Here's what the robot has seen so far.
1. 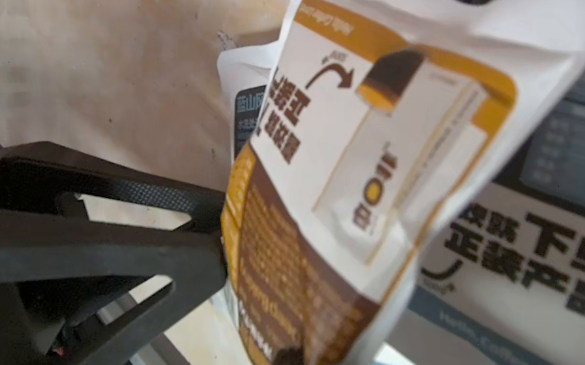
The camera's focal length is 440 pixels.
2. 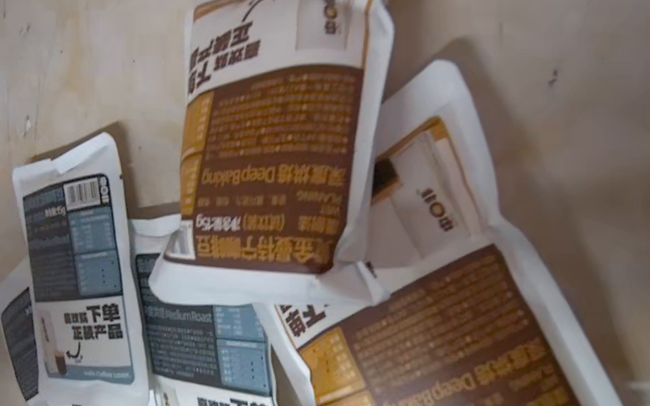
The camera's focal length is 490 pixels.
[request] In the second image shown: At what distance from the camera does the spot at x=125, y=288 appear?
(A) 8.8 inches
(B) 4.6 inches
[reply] (A)
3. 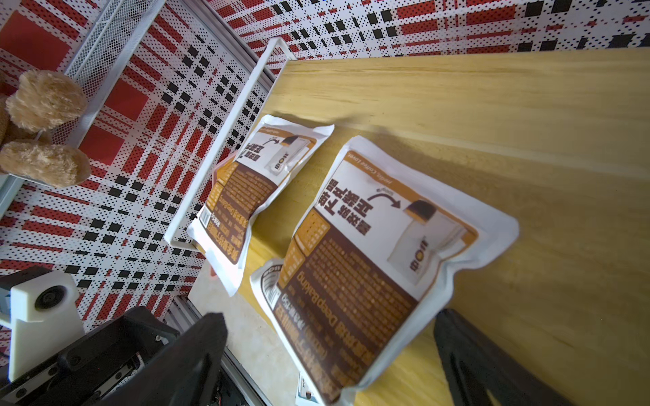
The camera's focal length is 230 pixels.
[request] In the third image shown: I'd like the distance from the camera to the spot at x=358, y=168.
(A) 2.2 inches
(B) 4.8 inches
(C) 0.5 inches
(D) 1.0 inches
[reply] (B)
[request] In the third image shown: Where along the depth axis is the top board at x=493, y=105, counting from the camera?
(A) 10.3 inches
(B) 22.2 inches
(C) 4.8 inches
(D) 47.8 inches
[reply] (C)
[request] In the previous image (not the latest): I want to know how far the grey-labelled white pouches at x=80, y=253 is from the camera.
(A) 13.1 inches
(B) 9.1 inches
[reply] (B)
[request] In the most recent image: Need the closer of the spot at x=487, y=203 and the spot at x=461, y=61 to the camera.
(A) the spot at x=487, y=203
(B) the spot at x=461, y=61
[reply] (A)
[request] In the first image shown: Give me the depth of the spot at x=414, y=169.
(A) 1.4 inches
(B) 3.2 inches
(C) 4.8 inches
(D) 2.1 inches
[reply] (B)
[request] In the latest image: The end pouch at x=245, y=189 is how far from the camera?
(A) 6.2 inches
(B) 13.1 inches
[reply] (A)
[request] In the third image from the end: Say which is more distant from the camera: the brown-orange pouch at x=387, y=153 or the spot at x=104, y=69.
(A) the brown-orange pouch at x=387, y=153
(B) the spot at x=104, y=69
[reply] (B)
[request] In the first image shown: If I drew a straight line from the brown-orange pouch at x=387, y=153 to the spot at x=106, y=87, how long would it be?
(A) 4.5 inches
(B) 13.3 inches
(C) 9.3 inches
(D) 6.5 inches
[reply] (C)
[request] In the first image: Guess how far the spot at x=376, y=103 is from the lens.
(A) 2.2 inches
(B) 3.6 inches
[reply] (B)
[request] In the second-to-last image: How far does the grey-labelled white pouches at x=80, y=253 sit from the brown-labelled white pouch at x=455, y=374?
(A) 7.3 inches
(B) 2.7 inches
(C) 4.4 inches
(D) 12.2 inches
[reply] (A)
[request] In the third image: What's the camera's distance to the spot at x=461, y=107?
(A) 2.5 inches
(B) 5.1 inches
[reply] (B)
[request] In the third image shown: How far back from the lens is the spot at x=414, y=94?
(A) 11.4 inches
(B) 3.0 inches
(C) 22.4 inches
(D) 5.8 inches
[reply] (D)
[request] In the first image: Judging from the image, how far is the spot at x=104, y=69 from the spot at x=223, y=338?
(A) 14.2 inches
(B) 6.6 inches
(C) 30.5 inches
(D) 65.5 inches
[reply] (B)
